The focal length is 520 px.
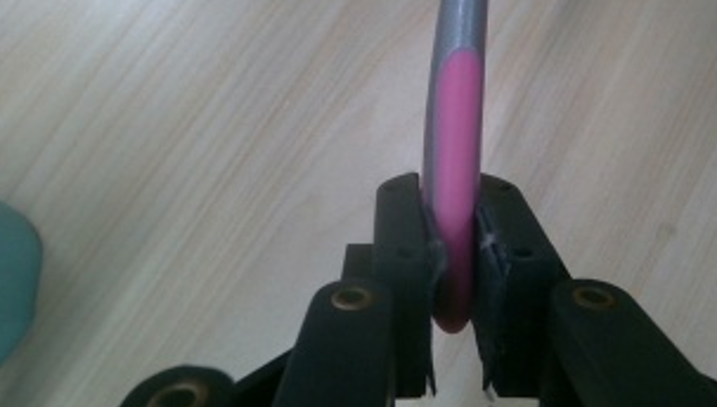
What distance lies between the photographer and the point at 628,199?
0.533ft

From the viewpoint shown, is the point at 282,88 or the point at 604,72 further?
the point at 282,88

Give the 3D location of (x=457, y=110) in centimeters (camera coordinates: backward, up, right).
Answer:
(-7.4, 1.4, 1.5)

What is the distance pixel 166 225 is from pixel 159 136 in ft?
0.121

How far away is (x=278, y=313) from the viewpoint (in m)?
0.179

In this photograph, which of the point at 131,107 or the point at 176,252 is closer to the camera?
the point at 176,252

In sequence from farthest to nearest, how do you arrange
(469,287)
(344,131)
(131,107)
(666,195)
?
(131,107), (344,131), (666,195), (469,287)

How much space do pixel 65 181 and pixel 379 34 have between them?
0.136 metres

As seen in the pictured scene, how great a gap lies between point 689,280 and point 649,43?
0.084 m

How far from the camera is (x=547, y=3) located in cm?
18.6

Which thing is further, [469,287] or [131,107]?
[131,107]

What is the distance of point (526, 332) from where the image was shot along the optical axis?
7.5 cm

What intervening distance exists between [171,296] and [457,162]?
0.143 m

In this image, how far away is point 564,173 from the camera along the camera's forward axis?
16.9 centimetres

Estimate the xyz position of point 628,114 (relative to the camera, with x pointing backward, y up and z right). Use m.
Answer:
(-0.169, 0.031, 0.093)

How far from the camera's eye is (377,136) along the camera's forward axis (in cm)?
18.7

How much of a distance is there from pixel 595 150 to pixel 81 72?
0.679 feet

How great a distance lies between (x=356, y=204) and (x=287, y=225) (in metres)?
0.026

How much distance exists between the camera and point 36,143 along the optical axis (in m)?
0.217

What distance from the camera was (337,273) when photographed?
0.178 m

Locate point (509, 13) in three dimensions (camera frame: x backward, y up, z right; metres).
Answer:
(-0.188, 0.072, 0.057)

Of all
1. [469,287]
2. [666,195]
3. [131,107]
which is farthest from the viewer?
[131,107]

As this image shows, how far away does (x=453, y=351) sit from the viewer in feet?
0.538
